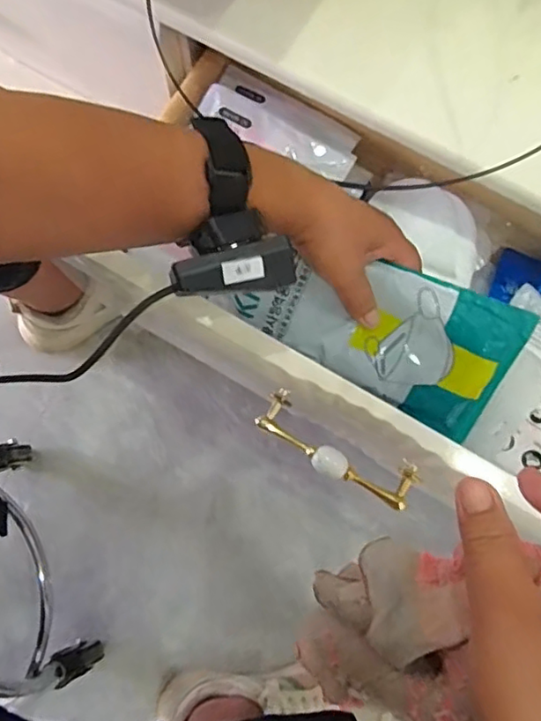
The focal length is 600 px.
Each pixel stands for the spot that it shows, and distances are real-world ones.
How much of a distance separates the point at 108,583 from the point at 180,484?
0.144 meters

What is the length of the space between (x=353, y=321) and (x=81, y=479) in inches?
17.85

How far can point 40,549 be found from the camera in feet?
2.397

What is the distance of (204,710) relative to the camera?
24.40 inches

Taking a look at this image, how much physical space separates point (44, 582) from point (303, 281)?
0.522 meters

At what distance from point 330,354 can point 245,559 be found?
1.230ft

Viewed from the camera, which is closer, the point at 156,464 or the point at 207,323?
the point at 207,323

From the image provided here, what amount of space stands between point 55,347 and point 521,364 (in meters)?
0.553

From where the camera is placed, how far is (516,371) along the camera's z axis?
1.614ft

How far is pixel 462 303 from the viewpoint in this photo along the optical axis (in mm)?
431

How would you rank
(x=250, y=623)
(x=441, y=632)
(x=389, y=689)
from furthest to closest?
(x=250, y=623) > (x=389, y=689) > (x=441, y=632)

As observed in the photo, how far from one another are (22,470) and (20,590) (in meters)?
0.140

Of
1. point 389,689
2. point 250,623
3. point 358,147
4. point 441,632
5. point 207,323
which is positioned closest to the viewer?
point 441,632

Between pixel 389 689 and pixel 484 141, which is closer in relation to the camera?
pixel 389 689

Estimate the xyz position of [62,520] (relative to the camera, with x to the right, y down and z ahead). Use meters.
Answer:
(-0.255, 0.196, 0.738)

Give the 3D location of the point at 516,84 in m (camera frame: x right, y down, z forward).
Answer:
(0.190, -0.213, 0.453)

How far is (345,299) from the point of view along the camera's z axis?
424 mm

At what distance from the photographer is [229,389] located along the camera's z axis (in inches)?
29.81

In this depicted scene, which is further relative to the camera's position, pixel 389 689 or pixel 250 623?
pixel 250 623

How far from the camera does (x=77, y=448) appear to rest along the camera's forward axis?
745 millimetres

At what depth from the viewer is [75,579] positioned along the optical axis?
731 millimetres

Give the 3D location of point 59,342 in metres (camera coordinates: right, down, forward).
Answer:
(-0.271, -0.023, 0.761)

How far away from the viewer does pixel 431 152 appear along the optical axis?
17.58 inches
